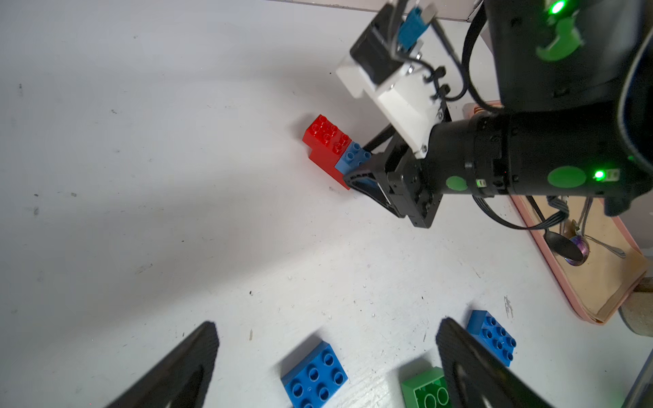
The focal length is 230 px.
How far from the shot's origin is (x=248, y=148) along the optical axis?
0.874 feet

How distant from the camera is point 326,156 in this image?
26.7 centimetres

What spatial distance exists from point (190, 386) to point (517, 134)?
20.5 centimetres

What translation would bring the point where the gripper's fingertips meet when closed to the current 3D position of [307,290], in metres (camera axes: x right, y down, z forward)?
(-0.018, 0.037, 0.139)

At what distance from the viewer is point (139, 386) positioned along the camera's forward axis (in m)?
0.063

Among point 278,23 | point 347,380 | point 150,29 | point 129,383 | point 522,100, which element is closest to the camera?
point 522,100

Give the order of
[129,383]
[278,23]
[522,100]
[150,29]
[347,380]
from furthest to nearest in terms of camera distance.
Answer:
[278,23] → [150,29] → [347,380] → [129,383] → [522,100]

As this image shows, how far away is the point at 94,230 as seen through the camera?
194mm

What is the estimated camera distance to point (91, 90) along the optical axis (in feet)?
0.761

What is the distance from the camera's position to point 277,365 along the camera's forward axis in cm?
20.4

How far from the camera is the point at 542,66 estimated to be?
11.2 cm

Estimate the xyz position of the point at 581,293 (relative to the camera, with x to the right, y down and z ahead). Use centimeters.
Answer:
(40.6, 14.0, 36.1)

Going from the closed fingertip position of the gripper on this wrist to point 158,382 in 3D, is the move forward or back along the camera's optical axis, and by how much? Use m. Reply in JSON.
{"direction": "back", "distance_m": 0.030}

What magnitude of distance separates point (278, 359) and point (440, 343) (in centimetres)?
16.4

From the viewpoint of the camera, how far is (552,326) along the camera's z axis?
325 mm

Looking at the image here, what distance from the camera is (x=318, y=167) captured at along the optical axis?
0.288 meters

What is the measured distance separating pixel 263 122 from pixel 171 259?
0.172 metres

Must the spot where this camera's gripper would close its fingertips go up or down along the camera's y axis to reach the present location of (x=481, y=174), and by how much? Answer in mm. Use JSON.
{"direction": "up", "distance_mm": 67}

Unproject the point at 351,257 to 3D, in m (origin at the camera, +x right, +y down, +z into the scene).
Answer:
(0.030, 0.062, 0.262)

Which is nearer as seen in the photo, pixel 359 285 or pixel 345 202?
pixel 359 285

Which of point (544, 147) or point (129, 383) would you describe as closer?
point (544, 147)

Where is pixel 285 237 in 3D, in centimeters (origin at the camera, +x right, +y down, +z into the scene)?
(-4.2, 3.8, 24.5)

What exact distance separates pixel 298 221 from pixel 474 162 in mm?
171

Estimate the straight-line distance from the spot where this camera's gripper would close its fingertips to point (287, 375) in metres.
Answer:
0.145

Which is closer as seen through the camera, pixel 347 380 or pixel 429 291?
pixel 347 380

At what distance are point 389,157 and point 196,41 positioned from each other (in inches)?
11.37
